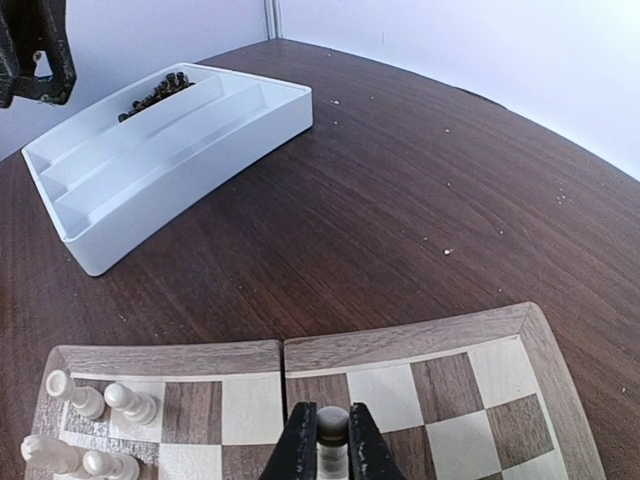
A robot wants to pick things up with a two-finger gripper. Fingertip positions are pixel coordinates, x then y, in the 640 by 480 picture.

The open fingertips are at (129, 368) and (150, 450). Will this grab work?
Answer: Yes

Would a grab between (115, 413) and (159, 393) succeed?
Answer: Yes

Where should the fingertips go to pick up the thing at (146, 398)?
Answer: [[123, 441], [154, 377]]

